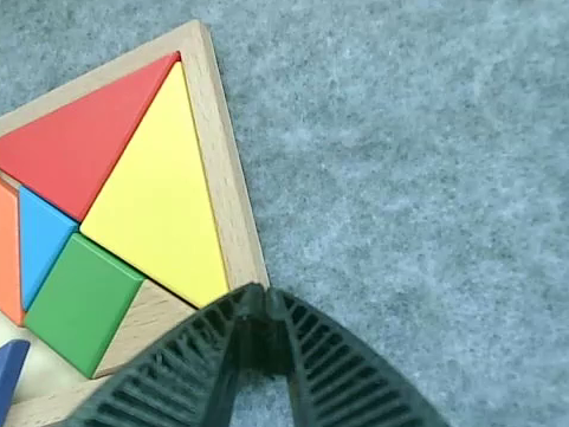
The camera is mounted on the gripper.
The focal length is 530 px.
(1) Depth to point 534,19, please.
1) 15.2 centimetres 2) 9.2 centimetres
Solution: 1)
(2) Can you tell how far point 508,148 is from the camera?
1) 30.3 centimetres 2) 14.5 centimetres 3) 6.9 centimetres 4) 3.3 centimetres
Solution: 2)
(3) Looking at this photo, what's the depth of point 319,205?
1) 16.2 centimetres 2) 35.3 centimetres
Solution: 1)
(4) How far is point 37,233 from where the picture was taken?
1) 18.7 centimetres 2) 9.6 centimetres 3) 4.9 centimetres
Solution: 1)
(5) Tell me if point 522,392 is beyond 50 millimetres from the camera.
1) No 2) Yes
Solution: 2)
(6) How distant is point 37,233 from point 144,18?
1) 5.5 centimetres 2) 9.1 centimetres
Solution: 2)
